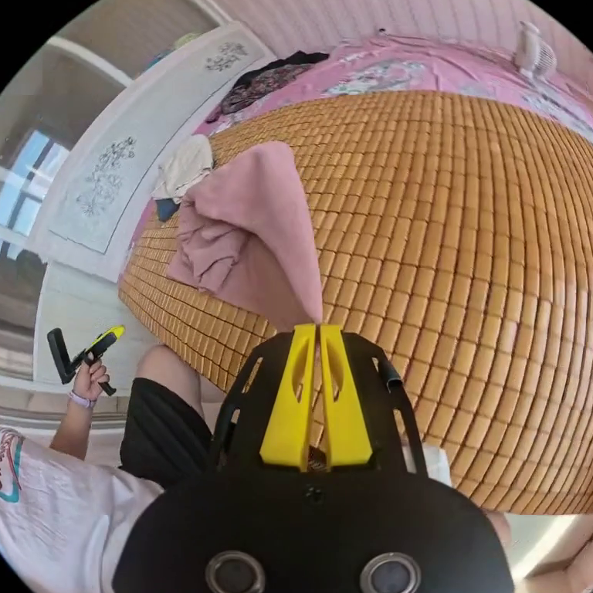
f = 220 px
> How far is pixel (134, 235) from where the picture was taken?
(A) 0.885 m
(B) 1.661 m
A
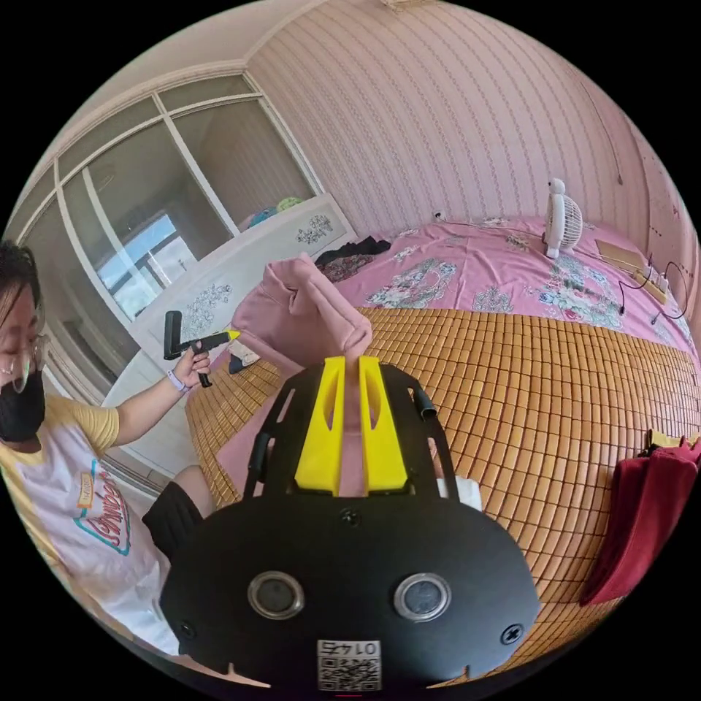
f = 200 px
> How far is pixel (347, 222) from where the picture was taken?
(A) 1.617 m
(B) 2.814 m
A
